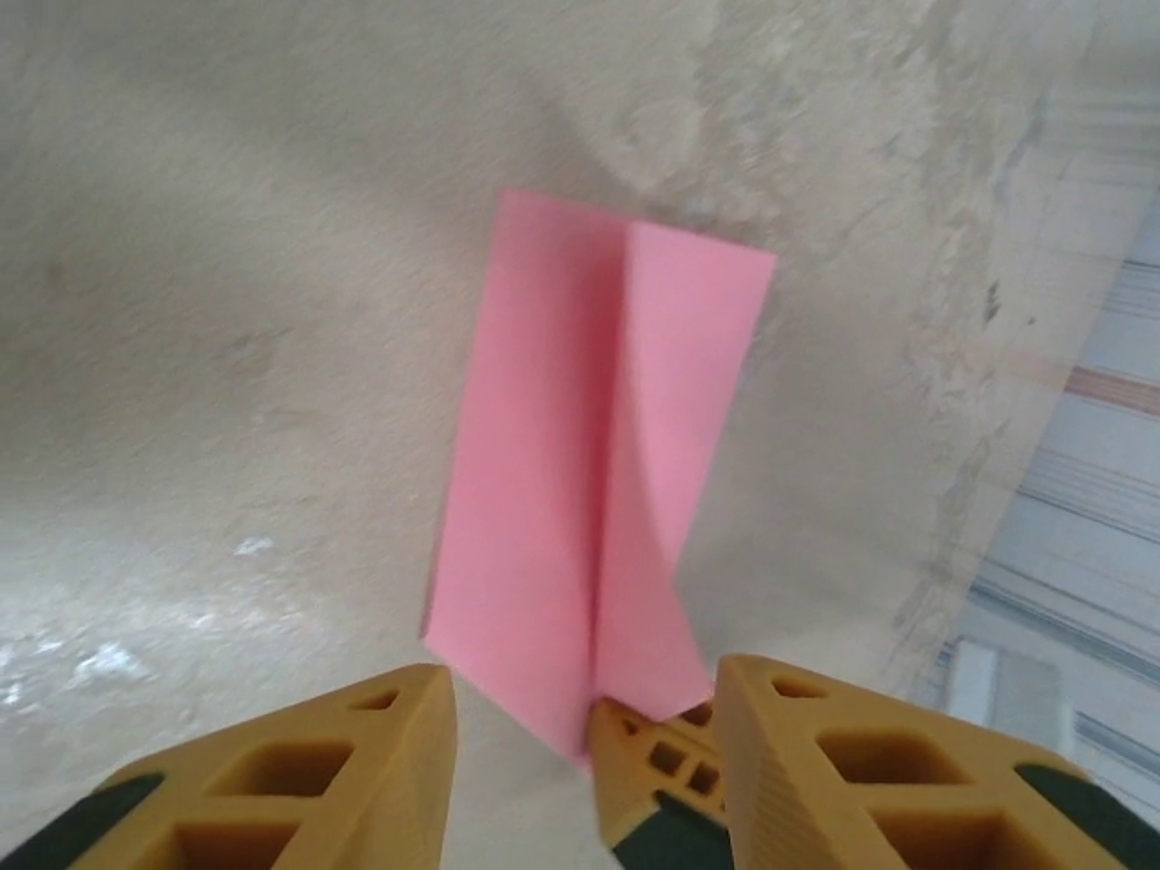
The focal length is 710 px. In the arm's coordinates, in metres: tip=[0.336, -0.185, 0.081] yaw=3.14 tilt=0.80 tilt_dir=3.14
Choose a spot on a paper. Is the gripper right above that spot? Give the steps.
Paper: at (544, 472)
Spot straight below the gripper: (334, 506)
Error right in the picture ≈ 0.053 m
Error up in the picture ≈ -0.013 m (measured parallel to the ground, though from here the point appears above the landing spot)
Picture right, in the arm's axes = (cos(yaw), sin(yaw)) = (cos(3.14), sin(3.14)) = (-1.000, 0.002)
Picture up, in the arm's axes = (-sin(yaw), cos(yaw)) = (-0.002, -1.000)
Move = error right * picture right + error up * picture up = 0.053 * (-1.000, 0.002) + (-0.013) * (-0.002, -1.000) = (-0.053, 0.013) m
Goal = tip + move = (0.336, -0.185) + (-0.053, 0.013) = (0.283, -0.172) m
Length of the move = sqrt((-0.053)^2 + 0.013^2) = 0.055 m
Lined up (within 0.02 m)? 0.055 >= 0.02, so no
